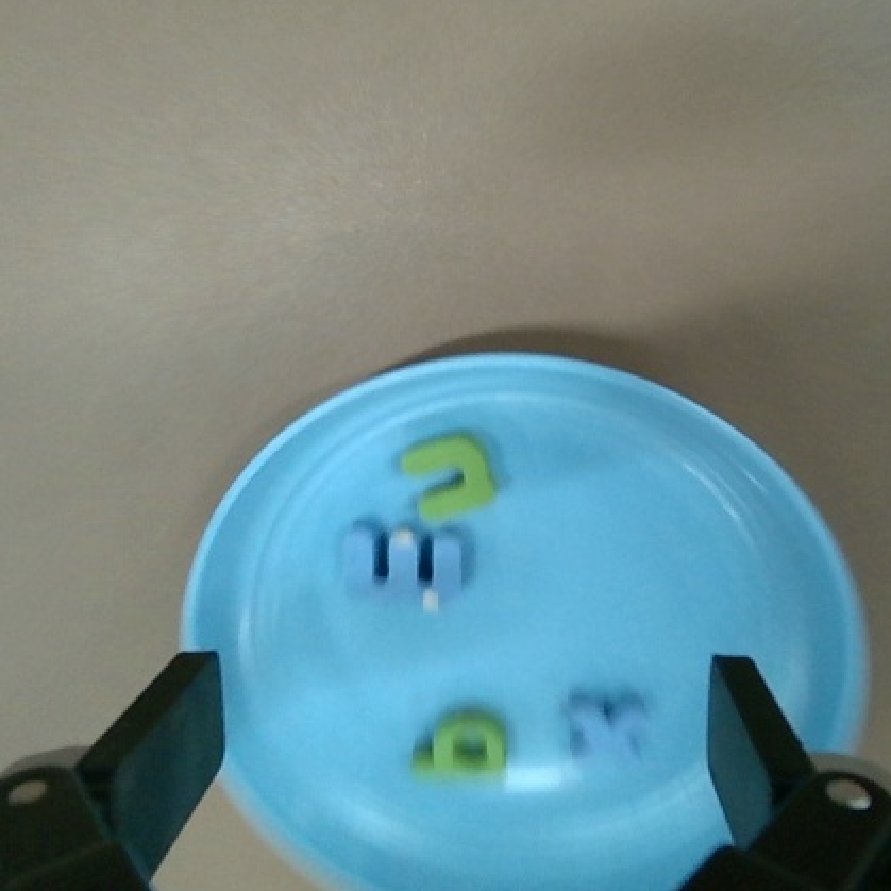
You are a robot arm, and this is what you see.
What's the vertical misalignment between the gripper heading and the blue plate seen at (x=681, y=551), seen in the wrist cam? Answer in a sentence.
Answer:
On the wrist cam picture, the blue plate seen at (x=681, y=551) is away from where the fingers aim, vertically, by 0.5 centimetres up.
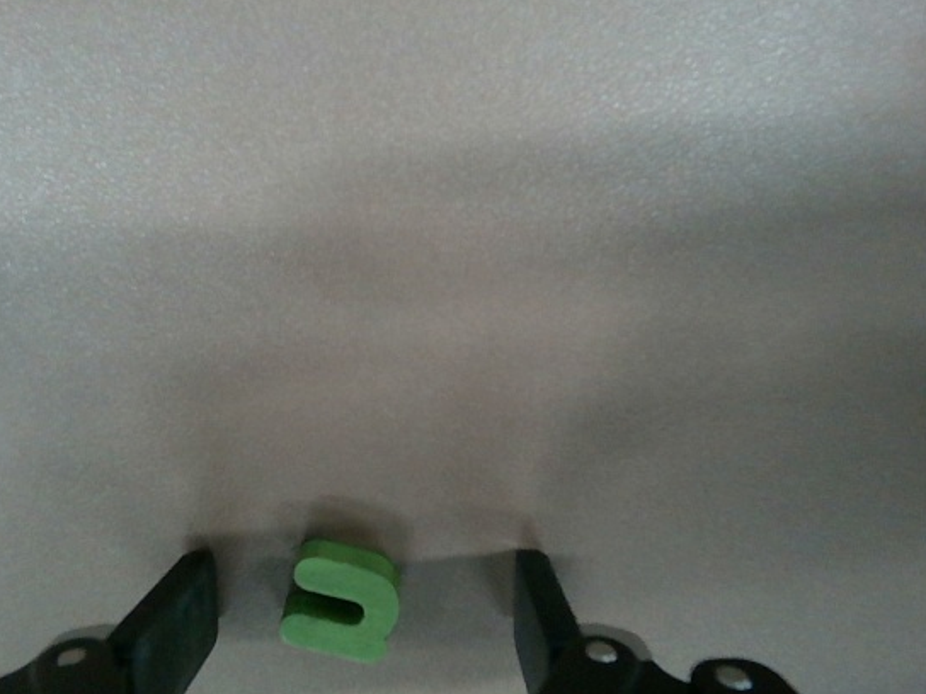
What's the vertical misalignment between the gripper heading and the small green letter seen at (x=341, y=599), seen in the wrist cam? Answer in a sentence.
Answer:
On the wrist cam picture, the small green letter seen at (x=341, y=599) is away from where the fingers aim, vertically, by 0.6 centimetres up.
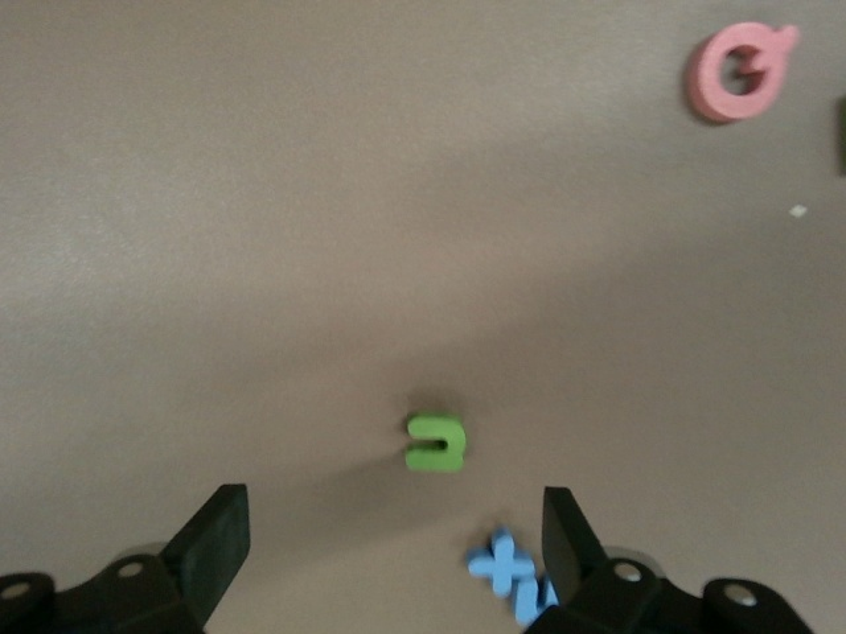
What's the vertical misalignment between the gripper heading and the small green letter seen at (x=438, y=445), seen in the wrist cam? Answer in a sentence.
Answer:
On the wrist cam picture, the small green letter seen at (x=438, y=445) is away from where the fingers aim, vertically, by 0.5 centimetres up.
